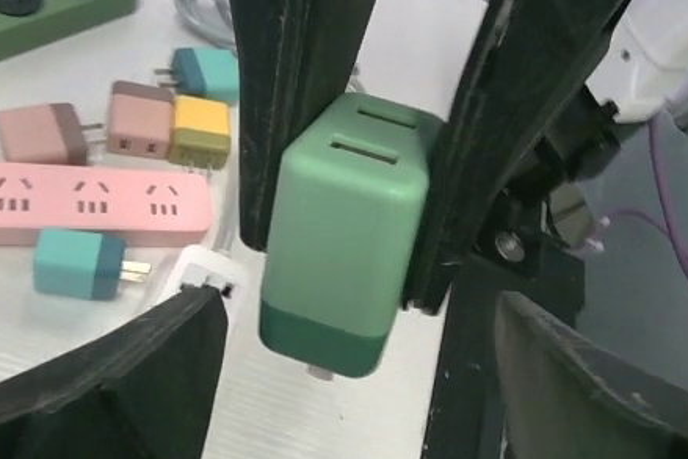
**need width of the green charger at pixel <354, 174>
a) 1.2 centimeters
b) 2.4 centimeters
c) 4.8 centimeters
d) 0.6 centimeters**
b) 2.4 centimeters

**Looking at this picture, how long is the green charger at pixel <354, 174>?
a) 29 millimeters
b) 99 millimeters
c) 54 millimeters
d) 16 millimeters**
c) 54 millimeters

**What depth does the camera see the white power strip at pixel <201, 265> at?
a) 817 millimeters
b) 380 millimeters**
b) 380 millimeters

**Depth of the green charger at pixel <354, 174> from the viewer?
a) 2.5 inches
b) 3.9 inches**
b) 3.9 inches

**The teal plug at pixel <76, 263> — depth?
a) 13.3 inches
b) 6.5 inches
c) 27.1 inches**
a) 13.3 inches

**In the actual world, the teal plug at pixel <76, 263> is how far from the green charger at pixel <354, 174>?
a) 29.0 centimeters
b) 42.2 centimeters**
a) 29.0 centimeters

